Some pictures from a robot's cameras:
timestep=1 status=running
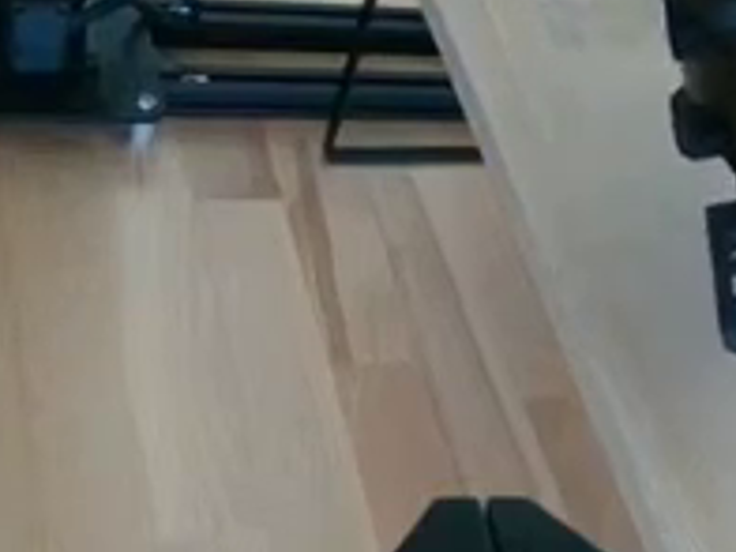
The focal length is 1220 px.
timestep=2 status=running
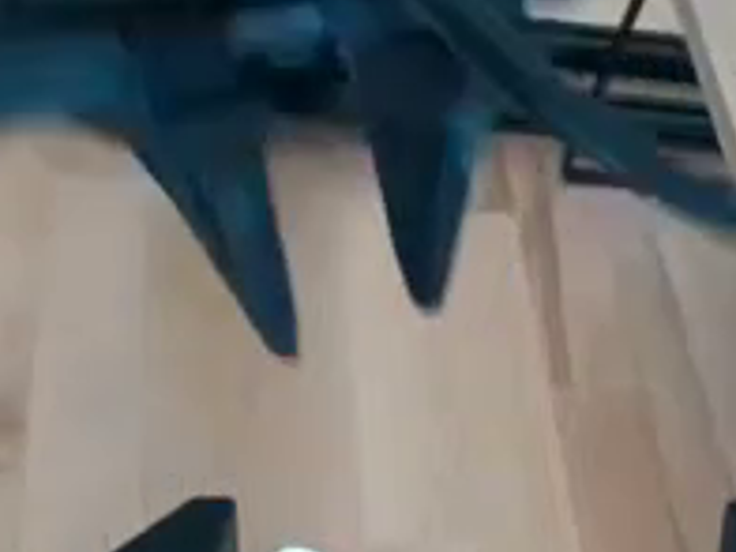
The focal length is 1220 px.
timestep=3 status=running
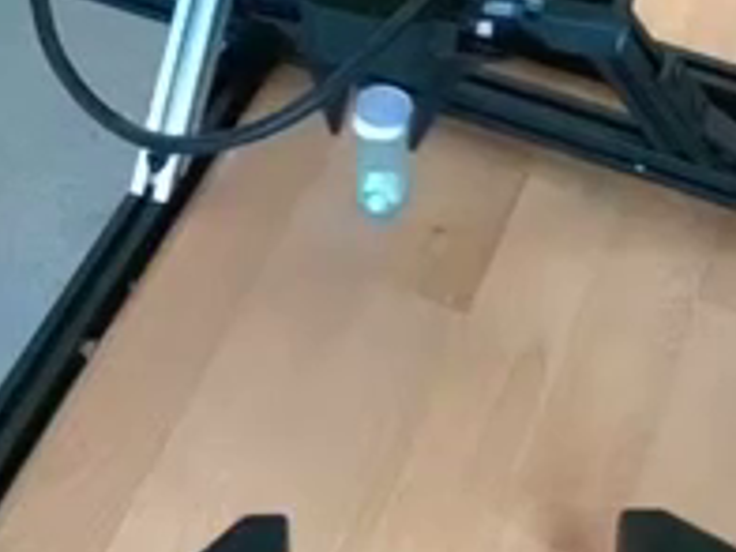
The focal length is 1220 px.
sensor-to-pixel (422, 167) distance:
599 millimetres.
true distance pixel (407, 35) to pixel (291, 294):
171 millimetres.
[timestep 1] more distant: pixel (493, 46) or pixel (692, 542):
Pixel (493, 46).
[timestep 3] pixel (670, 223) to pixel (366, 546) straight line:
224 millimetres.
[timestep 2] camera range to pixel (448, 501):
524 millimetres.
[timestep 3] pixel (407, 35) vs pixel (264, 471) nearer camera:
Pixel (407, 35).
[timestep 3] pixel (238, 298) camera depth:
553 millimetres.
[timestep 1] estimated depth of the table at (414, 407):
575 millimetres.
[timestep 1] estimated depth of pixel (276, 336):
582 millimetres.
